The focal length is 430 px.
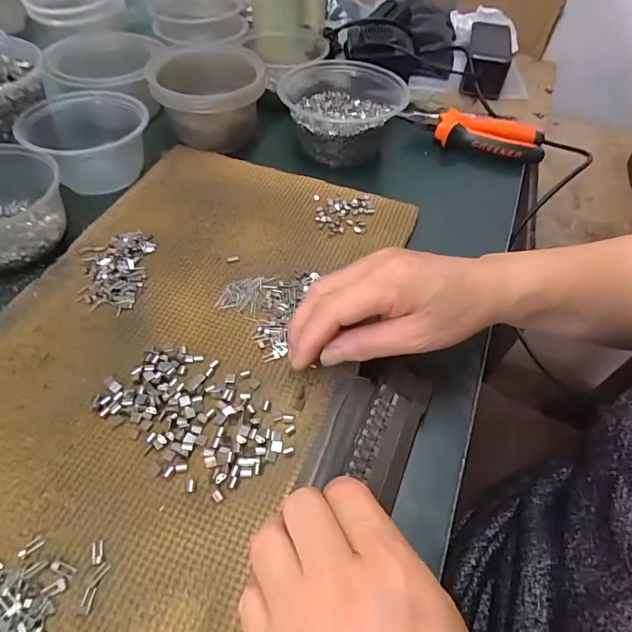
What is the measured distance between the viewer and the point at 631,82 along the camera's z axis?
635mm

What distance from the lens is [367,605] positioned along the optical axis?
156mm

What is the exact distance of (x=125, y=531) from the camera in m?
0.235

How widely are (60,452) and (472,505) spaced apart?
1.063 ft

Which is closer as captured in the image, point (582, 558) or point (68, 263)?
point (582, 558)

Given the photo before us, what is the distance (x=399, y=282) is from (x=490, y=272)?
2.62 inches

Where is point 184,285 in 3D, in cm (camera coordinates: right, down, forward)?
(-10.6, -2.5, 34.7)

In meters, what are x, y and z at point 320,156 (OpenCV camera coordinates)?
(0.004, -0.172, 0.467)

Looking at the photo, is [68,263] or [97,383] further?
[68,263]

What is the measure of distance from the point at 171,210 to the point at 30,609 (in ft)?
1.005

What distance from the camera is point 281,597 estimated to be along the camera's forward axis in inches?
6.68

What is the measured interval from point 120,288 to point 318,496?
23.4 cm

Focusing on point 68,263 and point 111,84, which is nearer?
point 68,263

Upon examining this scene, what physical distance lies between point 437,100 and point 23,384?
0.552m

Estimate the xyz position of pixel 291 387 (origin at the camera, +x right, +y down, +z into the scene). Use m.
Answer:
(-0.017, 0.048, 0.294)

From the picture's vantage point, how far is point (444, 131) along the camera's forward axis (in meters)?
0.488

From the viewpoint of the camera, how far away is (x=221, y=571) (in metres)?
0.224

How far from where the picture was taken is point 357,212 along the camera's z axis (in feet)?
1.331

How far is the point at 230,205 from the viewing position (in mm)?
410

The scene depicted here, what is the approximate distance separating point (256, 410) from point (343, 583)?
0.444 ft

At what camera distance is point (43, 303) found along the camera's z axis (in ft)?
1.087

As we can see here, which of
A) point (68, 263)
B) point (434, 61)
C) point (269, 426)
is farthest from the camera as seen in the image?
point (434, 61)

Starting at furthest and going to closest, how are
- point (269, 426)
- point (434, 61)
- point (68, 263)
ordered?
point (434, 61)
point (68, 263)
point (269, 426)
